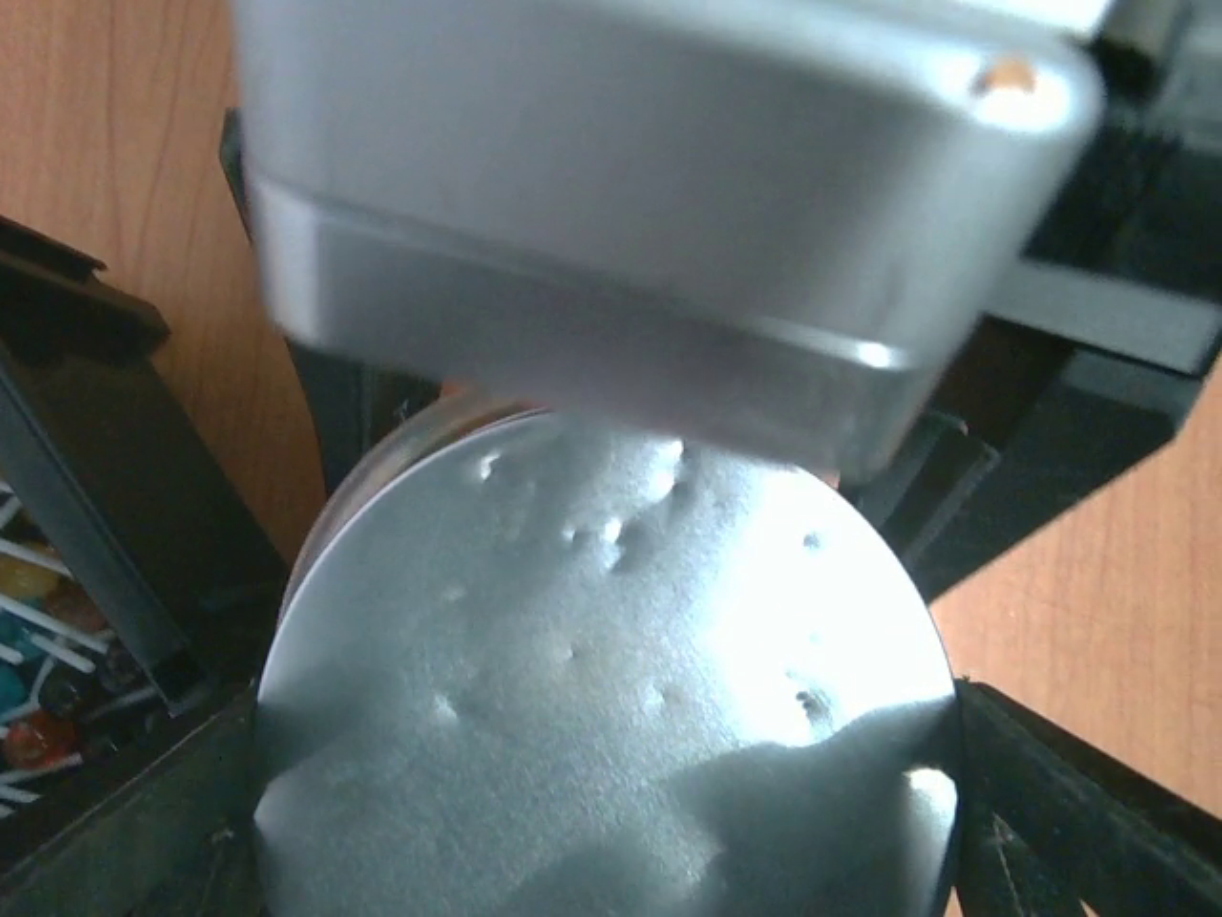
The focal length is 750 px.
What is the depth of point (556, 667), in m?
0.080
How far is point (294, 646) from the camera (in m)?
0.080
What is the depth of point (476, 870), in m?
0.077
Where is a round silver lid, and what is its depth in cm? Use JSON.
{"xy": [596, 669], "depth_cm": 8.0}
